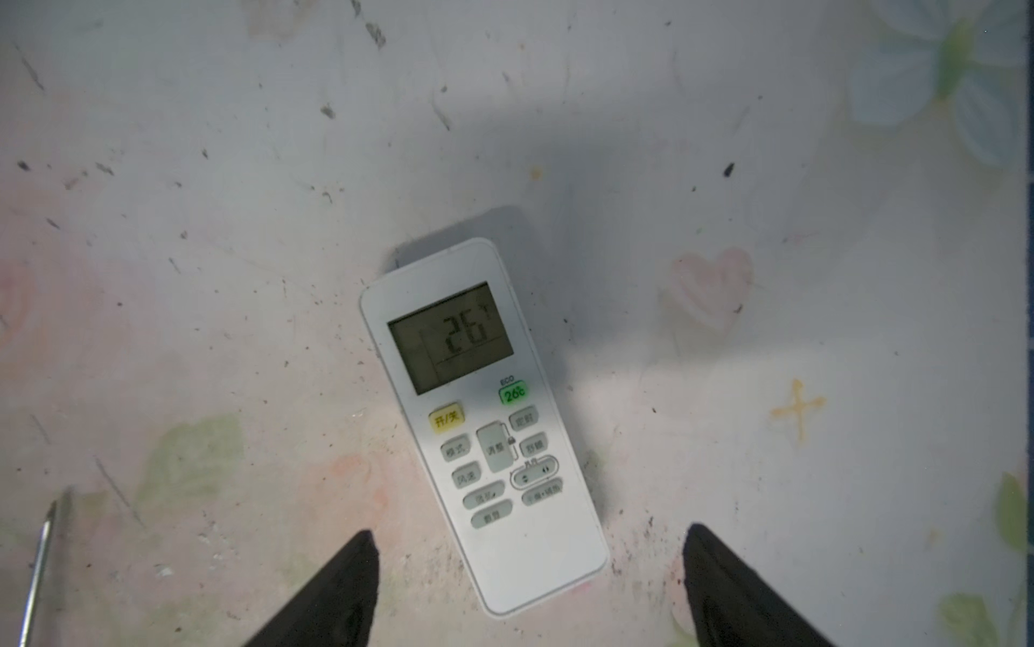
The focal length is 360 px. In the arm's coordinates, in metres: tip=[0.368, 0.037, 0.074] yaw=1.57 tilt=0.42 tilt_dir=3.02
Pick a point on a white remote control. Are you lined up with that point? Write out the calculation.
White remote control: at (443, 317)
Where the gripper would land: (515, 472)
Gap right in the image ≈ -0.027 m
Gap up in the image ≈ 0.056 m
Image right, in the arm's axes = (cos(yaw), sin(yaw)) = (cos(1.57), sin(1.57)) = (0.001, 1.000)
Image up, in the arm's axes = (-sin(yaw), cos(yaw)) = (-1.000, 0.001)
Move = gap right · image right + gap up · image up = -0.027 · (0.001, 1.000) + 0.056 · (-1.000, 0.001) = (-0.056, -0.027) m
Goal = tip + move = (0.368, 0.037) + (-0.056, -0.027) = (0.312, 0.010) m
Distance to move = √((-0.056)² + (-0.027)²) = 0.062 m
Lined up (within 0.02 m)? 0.062 ≥ 0.02, so no
